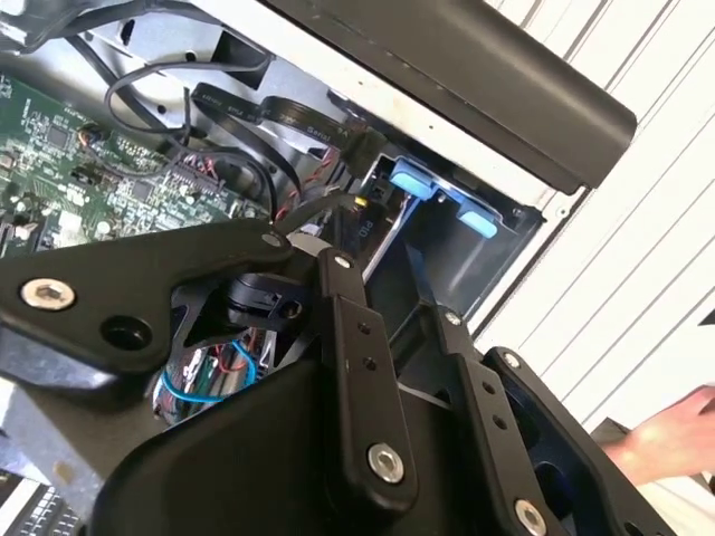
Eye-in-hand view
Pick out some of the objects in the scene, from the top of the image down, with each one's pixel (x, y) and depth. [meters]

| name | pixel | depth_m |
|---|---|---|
| black ribbon cable | [297, 116] | 0.127 |
| green circuit board | [54, 194] | 0.302 |

